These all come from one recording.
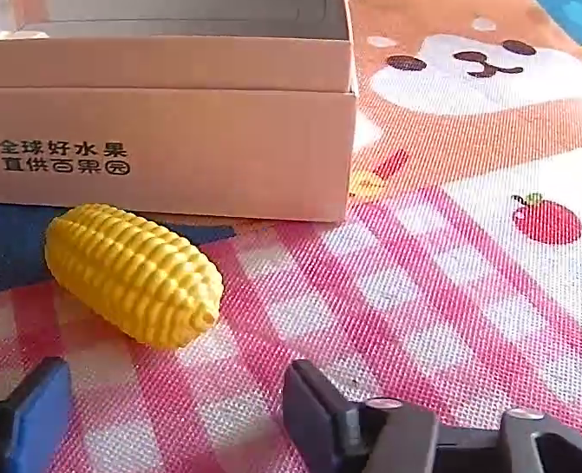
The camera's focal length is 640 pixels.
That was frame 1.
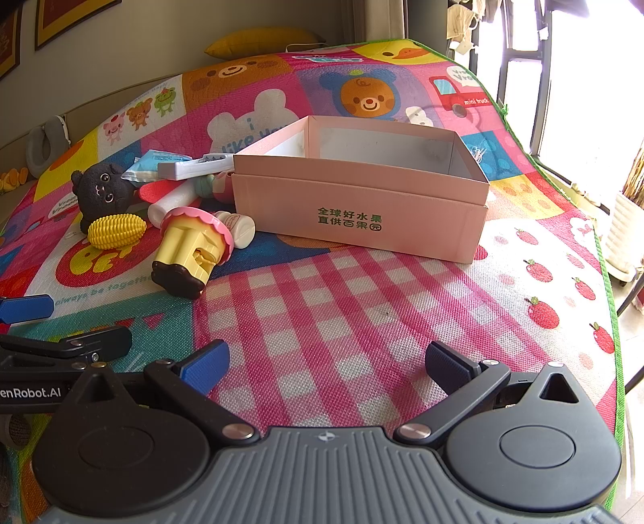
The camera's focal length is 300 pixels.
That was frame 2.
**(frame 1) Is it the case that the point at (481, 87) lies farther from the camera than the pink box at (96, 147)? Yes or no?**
Yes.

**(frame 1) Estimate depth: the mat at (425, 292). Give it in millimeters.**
205 millimetres.

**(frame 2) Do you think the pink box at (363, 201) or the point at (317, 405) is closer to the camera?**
The point at (317, 405).

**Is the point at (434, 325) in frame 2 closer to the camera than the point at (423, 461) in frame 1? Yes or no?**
No.

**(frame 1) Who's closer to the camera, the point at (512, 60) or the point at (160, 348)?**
The point at (160, 348).

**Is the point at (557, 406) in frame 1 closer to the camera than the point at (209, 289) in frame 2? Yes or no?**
Yes.

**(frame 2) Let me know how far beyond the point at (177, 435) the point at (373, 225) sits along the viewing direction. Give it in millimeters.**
168 millimetres.

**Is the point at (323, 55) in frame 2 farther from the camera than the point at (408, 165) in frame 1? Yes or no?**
Yes.

